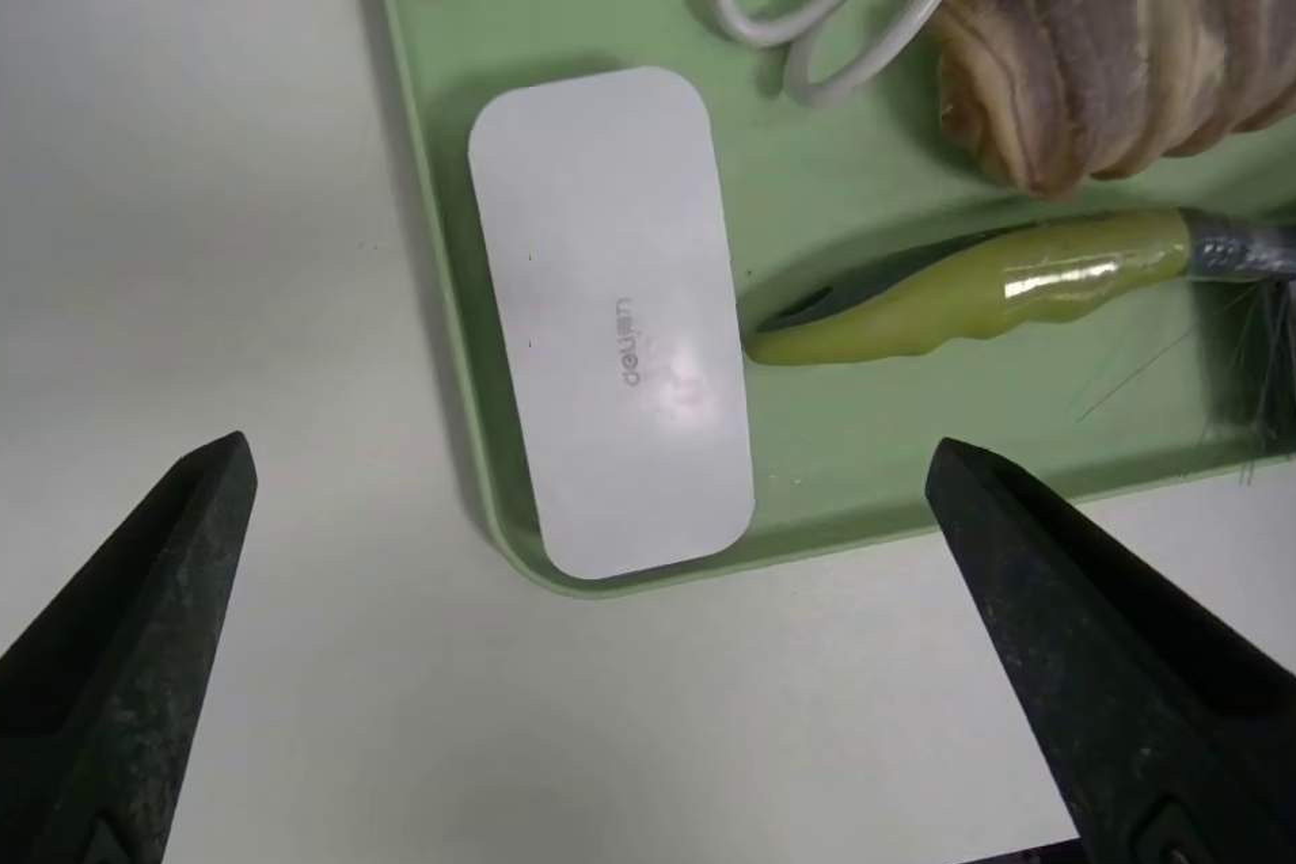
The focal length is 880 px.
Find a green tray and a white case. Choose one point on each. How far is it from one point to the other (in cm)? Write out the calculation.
Green tray: pixel (851, 185), depth: about 24.7 cm
White case: pixel (592, 158), depth: about 21.4 cm
Difference in the image plane: about 7.6 cm
Depth difference = 24.7 - 21.4 = 3.3 cm
Total distance = sqrt(difference in the image plane^2 + depth difference^2) = sqrt(7.6^2 + 3.3^2) = 8.3 cm
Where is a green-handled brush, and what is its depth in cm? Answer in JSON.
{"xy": [984, 282], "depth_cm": 23.0}
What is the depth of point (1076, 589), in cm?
9.1
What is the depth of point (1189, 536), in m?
0.289
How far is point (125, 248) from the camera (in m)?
0.238
